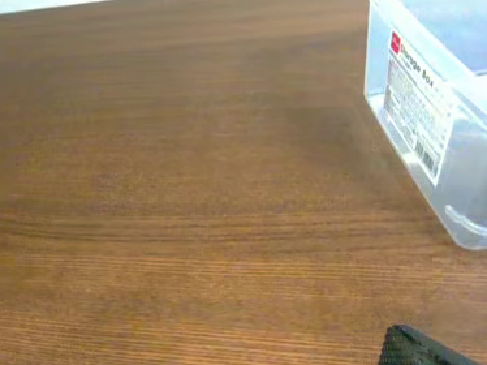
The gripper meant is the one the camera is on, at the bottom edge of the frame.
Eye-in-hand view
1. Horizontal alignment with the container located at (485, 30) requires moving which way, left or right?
right
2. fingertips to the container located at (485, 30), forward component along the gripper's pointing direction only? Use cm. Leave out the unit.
26.5
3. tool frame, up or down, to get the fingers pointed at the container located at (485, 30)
up
